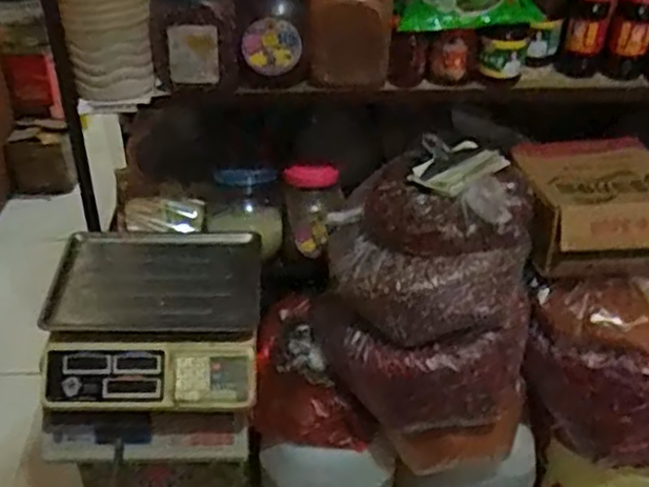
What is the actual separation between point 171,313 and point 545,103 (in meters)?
0.765

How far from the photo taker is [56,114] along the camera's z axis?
8.178 feet

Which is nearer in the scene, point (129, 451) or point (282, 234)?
point (129, 451)

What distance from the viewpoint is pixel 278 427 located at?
1217mm

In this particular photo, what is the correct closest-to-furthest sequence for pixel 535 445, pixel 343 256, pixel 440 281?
1. pixel 440 281
2. pixel 343 256
3. pixel 535 445

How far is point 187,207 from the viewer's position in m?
1.462

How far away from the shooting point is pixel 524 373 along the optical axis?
1171 millimetres

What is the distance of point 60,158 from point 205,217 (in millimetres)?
1340

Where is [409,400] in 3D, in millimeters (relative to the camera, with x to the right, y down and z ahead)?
(124, 231, 1100)

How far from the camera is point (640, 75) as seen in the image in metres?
1.293

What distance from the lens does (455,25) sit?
1.196 metres

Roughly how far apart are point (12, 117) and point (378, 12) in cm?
189.9

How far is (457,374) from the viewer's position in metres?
1.072

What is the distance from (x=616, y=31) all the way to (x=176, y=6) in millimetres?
726

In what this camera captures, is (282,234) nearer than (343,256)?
No

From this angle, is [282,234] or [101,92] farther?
[282,234]

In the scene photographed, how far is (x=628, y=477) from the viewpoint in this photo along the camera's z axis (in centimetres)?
118.7

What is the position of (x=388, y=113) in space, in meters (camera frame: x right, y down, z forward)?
(0.112, -0.231, 1.310)

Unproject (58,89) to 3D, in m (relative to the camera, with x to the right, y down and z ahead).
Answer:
(-0.932, -0.539, 2.484)

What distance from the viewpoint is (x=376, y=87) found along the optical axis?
1.250m

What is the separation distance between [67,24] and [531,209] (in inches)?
30.16

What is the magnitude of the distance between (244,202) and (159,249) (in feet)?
0.747

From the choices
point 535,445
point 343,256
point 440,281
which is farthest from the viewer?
point 535,445
